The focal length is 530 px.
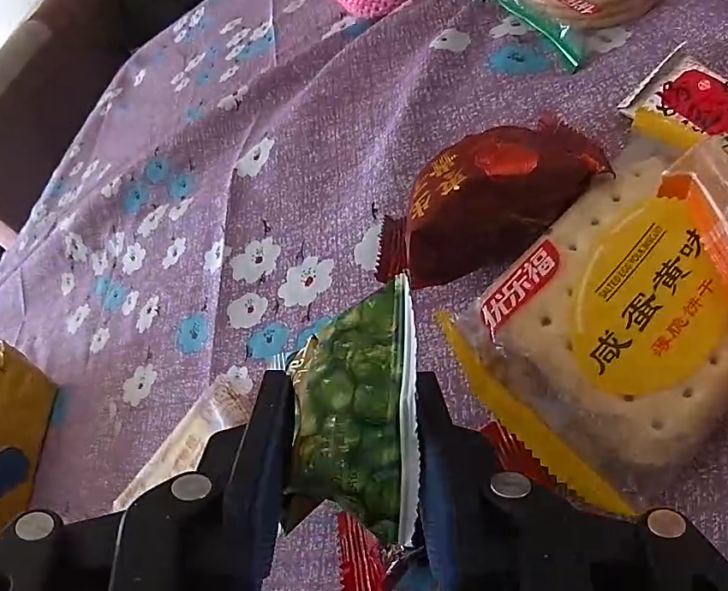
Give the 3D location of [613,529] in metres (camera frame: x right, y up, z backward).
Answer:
(0.039, -0.038, -0.071)

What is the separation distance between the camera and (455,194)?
143mm

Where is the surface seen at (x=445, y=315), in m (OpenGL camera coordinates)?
(0.022, -0.006, -0.141)

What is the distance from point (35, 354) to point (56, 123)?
1.28 meters

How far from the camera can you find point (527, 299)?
5.15 inches

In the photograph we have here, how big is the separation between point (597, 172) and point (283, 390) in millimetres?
100

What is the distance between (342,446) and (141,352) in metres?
0.18

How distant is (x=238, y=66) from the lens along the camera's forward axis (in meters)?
0.38

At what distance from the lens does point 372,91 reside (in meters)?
0.24

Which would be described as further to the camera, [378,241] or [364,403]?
[378,241]

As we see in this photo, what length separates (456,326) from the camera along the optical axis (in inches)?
5.60

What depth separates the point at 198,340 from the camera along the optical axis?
229 mm

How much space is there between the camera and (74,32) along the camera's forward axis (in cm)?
133.1

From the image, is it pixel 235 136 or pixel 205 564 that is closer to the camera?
pixel 205 564

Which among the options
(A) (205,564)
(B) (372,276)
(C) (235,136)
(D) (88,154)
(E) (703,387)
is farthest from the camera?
(D) (88,154)

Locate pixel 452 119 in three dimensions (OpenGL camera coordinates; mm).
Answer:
(36, 70, -202)

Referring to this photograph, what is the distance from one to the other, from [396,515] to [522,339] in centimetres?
5.5

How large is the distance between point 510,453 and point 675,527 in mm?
58

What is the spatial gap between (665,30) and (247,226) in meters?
0.20

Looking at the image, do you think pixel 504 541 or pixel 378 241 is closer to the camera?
pixel 504 541

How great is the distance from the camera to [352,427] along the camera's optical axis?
105 millimetres

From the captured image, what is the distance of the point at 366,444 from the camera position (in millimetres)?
103

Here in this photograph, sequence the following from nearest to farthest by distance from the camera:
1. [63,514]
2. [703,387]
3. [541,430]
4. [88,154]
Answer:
[703,387]
[541,430]
[63,514]
[88,154]
